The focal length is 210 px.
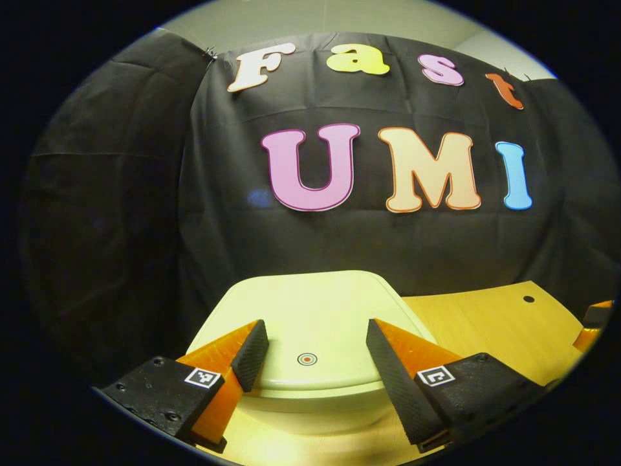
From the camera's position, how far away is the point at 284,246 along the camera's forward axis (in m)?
0.730

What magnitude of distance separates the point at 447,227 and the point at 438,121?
418mm

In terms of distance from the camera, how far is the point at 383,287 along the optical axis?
0.760 feet

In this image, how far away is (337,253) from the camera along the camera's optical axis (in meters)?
0.692

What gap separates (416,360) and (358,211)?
58.0cm

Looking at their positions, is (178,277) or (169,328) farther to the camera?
(178,277)

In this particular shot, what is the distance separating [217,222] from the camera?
0.750 metres

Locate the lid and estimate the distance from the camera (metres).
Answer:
(309,310), 0.198 metres

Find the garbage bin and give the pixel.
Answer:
[306,402]

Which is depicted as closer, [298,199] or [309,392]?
[309,392]

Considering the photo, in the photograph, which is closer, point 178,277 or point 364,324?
point 364,324

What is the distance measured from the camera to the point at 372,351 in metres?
0.124

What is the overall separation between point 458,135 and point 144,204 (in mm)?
1041

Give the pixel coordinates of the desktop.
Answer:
[488,323]

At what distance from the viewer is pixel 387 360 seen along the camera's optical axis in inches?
3.61

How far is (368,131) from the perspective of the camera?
0.553 metres

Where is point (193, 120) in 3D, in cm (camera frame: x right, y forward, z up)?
(-47.6, 61.7, 51.7)

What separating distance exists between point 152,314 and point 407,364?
737 mm

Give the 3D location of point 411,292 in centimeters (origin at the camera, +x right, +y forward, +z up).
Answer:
(37.2, 67.5, -24.9)

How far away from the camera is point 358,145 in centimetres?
57.2
